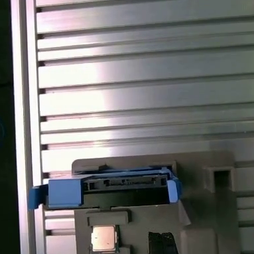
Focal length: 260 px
hey which is further back, the surface at x=127, y=88 or the disk at x=109, y=189
a: the surface at x=127, y=88
b: the disk at x=109, y=189
a
How far back from the lens is the surface at x=178, y=237?
a: 58.8 centimeters
b: 33.3 centimeters
c: 18.9 centimeters
d: 103.6 centimeters
b
Determine whether the surface at x=17, y=222 is located at a distance greater than 300 centimeters from the camera.
a: No
b: Yes
a
How far away from the viewer does the surface at x=203, y=128 sit?
a: 66.4 centimeters
b: 34.9 centimeters
b
How far away does the surface at x=29, y=183 sit from the point where this was shot?
a: 18.2 centimeters
b: 37.5 centimeters
b
